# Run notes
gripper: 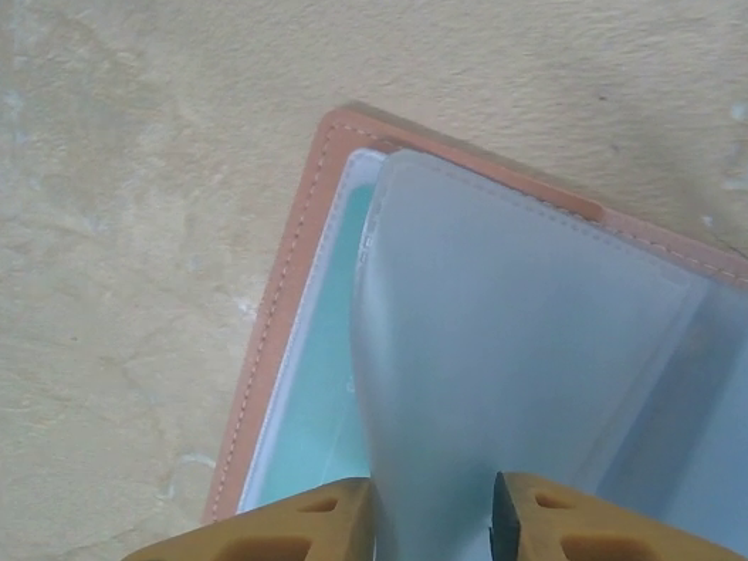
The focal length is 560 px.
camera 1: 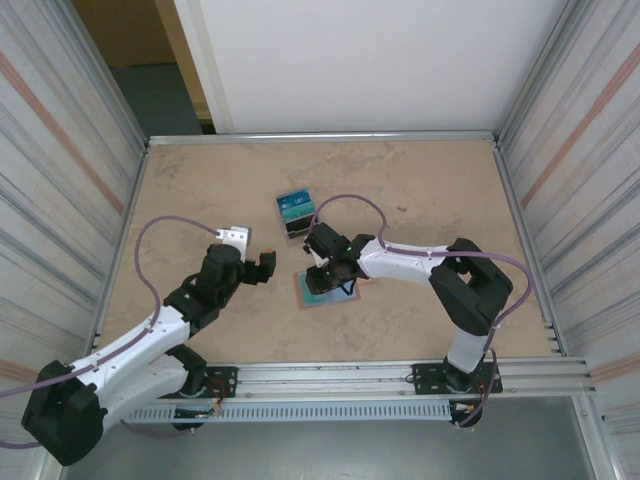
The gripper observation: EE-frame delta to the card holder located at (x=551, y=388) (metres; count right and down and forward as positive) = [+0.021, -0.009, +0.019]
